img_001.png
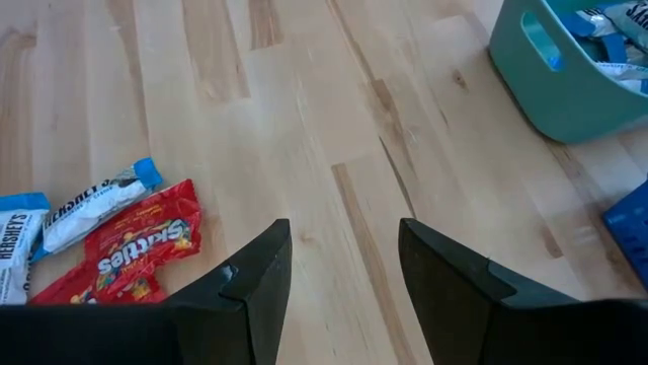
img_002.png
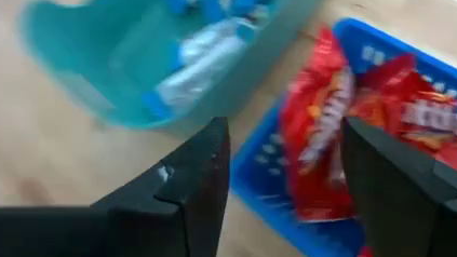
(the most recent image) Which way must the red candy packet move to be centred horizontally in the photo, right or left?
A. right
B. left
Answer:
B
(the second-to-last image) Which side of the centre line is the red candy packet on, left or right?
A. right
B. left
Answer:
B
